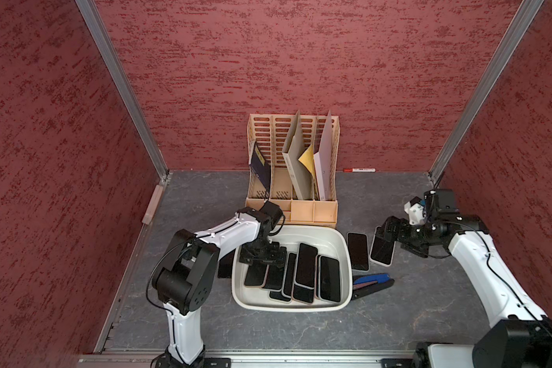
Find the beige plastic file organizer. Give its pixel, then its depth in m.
(294, 209), 1.043 m
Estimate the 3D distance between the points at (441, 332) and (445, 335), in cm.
1.5
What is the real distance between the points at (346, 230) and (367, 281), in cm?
22.5
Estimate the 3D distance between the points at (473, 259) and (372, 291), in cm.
42.5
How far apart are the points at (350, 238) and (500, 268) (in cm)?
54.9
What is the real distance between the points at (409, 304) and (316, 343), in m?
0.316
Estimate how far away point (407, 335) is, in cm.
82.8
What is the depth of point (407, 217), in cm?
76.1
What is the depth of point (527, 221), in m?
0.798
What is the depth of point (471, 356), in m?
0.481
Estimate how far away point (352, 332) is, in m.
0.829
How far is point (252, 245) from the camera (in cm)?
79.3
